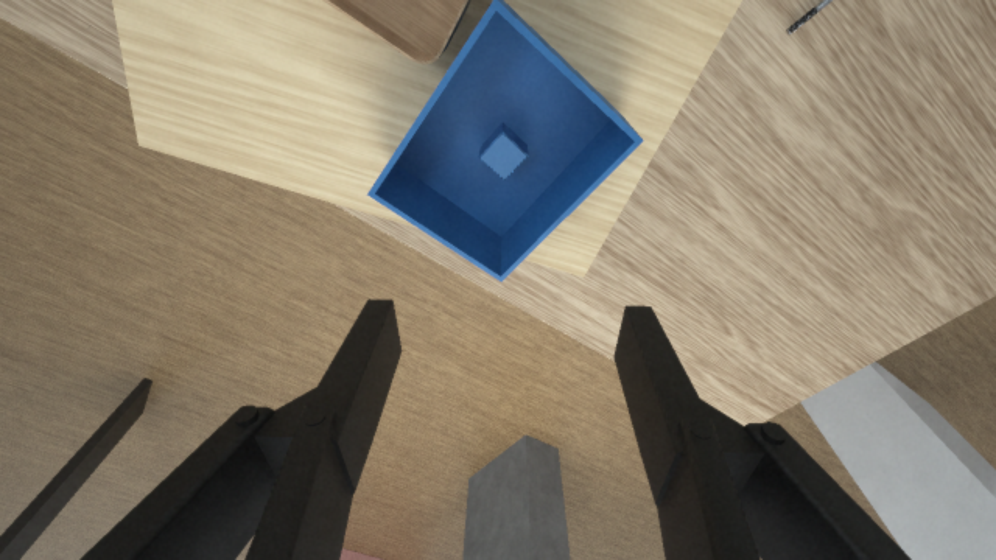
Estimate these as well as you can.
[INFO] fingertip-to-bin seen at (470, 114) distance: 32 cm.
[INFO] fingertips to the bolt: 40 cm.
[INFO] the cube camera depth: 38 cm.
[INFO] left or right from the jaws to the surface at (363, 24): Left.
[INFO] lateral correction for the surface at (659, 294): Right: 19 cm.
